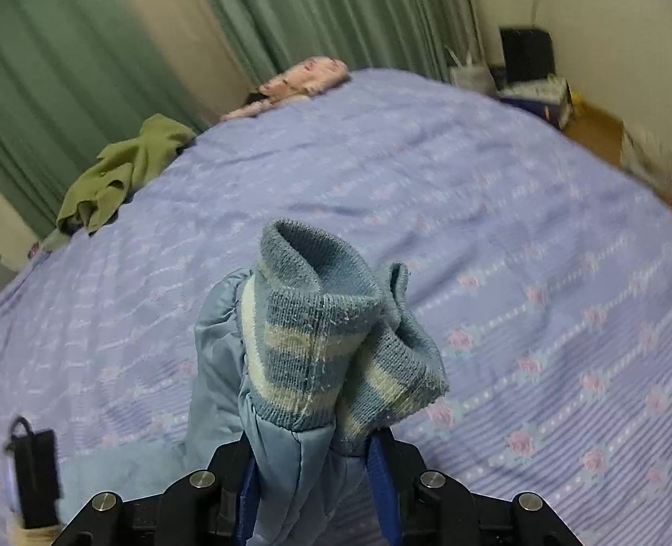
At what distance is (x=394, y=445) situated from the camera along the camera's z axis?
0.291 feet

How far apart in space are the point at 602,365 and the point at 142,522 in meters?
0.313

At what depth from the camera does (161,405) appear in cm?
30.2

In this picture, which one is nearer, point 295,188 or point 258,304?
point 258,304

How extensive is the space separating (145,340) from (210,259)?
141mm

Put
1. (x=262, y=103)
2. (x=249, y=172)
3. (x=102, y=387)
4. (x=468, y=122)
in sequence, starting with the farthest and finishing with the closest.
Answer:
(x=262, y=103) → (x=249, y=172) → (x=468, y=122) → (x=102, y=387)

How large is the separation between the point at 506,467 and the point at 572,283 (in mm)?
190

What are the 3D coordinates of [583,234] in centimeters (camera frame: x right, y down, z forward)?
(28.3, -5.6, 31.0)

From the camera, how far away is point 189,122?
5.563 ft

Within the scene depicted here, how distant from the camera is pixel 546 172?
1.327 feet

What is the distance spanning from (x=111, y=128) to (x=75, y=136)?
0.245 metres

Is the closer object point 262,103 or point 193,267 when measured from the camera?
point 193,267

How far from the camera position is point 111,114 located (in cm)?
148.6

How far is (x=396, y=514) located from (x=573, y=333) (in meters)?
0.263

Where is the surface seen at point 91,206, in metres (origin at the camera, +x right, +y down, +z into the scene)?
(-0.806, -0.259, 0.903)

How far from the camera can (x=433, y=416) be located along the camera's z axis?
23.1 cm

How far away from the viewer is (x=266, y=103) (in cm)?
97.6

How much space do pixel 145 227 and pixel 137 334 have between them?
32.4cm

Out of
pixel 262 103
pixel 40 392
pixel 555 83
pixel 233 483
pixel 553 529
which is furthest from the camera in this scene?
pixel 555 83

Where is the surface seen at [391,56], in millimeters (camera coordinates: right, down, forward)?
(351, -1352, 1752)

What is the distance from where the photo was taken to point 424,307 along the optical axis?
30.4cm

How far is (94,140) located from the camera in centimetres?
153.1

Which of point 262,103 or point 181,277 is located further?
point 262,103
